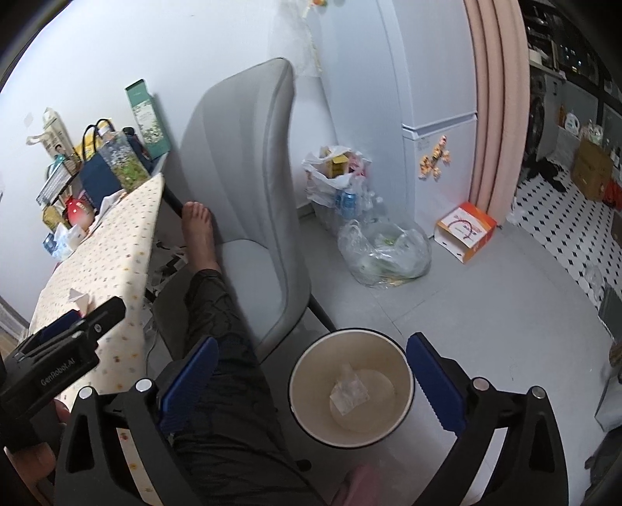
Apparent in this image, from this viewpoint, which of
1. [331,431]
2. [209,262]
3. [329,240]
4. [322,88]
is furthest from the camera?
[329,240]

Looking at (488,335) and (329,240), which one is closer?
(488,335)

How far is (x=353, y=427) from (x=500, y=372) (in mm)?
598

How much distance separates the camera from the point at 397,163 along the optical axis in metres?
0.80

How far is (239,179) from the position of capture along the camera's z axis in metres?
0.55

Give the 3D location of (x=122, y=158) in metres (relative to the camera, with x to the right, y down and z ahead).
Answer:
(-0.509, -0.292, 0.444)

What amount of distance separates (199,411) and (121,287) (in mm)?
199

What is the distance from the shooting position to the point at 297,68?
2.494 feet

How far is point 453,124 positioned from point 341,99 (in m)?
0.47

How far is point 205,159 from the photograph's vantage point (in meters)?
0.56

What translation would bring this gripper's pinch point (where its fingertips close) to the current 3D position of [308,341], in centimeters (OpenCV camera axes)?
(-1.1, 25.5, 78.2)

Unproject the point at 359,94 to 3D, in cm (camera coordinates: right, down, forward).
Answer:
(18.2, -64.1, 70.6)

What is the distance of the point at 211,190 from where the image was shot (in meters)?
0.61

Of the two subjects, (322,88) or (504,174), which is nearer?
(504,174)

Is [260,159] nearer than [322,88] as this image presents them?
Yes

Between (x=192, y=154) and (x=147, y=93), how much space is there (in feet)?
1.51

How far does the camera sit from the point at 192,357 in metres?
0.08

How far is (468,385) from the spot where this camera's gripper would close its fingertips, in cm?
8.6

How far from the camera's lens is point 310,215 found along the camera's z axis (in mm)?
1381

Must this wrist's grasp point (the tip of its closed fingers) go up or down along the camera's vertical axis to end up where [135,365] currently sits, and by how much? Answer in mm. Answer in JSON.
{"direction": "down", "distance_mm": 75}

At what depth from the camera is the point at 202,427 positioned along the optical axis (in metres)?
0.23

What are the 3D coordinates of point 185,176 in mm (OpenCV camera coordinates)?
(-374, -268, 606)

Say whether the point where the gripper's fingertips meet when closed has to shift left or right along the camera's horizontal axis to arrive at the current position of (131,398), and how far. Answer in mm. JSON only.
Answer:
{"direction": "left", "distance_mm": 59}

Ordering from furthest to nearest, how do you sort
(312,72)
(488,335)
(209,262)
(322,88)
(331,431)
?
(322,88), (312,72), (488,335), (209,262), (331,431)

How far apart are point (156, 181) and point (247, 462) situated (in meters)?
0.61

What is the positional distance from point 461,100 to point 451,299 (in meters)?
0.81

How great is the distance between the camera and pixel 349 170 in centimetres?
102.5
